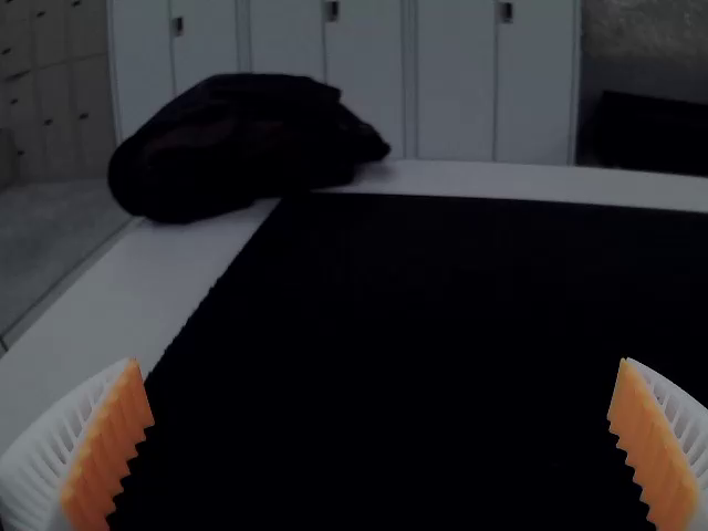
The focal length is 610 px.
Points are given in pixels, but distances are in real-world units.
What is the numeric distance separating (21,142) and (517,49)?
327.7cm

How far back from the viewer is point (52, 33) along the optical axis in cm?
304.1

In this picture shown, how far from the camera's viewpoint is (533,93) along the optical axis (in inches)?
124.47

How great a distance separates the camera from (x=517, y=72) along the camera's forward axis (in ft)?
10.214

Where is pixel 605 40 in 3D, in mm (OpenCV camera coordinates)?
(1349, -1451, 3262)

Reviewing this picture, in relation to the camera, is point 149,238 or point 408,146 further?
point 408,146

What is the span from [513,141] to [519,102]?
23.1cm

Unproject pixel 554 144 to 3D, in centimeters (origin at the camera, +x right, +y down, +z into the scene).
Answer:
(95.9, -75.2, 329.0)

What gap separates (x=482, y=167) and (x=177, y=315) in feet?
2.168

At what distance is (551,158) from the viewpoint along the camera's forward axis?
10.933ft

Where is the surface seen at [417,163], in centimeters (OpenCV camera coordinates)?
(5.7, -20.6, 109.6)

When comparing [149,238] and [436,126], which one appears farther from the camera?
[436,126]

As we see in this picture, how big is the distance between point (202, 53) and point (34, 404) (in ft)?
10.329

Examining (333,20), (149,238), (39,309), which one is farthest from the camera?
(333,20)

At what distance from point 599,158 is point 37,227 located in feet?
11.014

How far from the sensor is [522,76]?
122.95 inches

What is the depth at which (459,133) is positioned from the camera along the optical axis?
10.878 ft

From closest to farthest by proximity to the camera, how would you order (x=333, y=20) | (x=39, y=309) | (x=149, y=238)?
(x=149, y=238) → (x=39, y=309) → (x=333, y=20)

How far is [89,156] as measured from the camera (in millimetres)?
3461

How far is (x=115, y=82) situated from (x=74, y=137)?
1.616 ft

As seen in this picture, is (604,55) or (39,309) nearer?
(39,309)

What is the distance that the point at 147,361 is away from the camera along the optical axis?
1.672ft

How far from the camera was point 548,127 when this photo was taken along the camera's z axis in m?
3.247
